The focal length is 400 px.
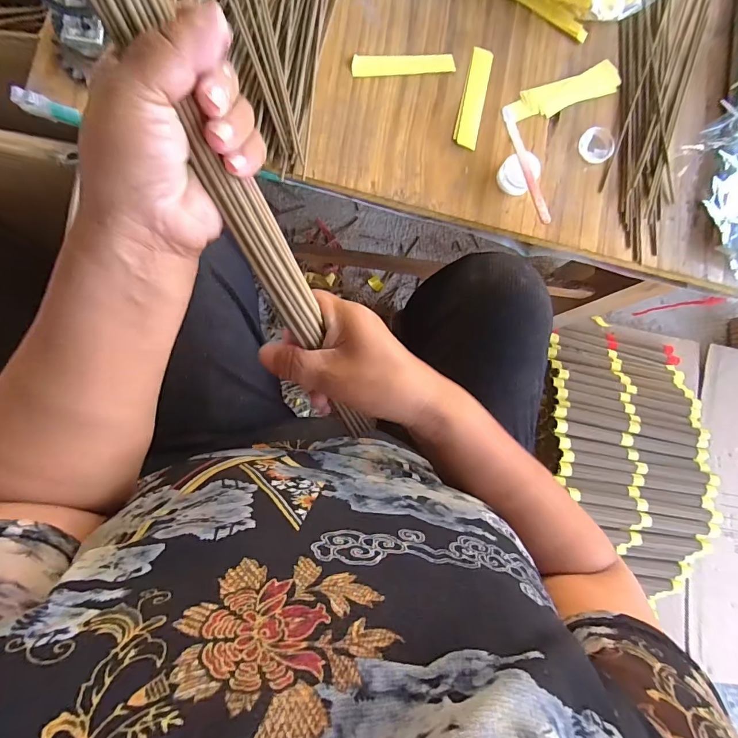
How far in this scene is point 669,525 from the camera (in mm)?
702

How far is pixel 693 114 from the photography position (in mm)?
464

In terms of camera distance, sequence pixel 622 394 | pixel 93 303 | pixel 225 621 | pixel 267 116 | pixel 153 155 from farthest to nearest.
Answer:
pixel 622 394 → pixel 267 116 → pixel 93 303 → pixel 153 155 → pixel 225 621

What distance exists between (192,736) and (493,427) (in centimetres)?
21.8

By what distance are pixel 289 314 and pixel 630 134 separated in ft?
1.51

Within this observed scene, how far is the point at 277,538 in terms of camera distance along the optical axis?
0.18 metres

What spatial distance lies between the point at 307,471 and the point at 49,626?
0.418 ft

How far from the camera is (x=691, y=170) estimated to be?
444 mm

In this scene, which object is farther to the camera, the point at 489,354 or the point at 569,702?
the point at 489,354

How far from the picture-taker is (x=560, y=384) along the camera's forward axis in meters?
0.75

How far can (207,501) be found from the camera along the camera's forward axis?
0.20 m

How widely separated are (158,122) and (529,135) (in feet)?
1.31

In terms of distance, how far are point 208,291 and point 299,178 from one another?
14.0 cm

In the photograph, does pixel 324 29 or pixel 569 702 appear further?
pixel 324 29

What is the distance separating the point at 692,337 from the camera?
0.93 meters

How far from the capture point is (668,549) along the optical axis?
2.348 feet

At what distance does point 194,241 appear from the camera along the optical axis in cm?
21.0

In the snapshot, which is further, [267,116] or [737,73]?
[737,73]

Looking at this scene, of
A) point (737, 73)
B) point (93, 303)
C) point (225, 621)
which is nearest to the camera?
point (225, 621)

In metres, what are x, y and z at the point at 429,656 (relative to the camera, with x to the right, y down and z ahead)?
(0.023, 0.108, 0.151)

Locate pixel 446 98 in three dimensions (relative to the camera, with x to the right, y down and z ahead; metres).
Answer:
(0.081, -0.285, 0.422)

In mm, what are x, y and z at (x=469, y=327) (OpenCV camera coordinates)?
(101, -41, 402)

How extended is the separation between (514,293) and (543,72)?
26.7 cm
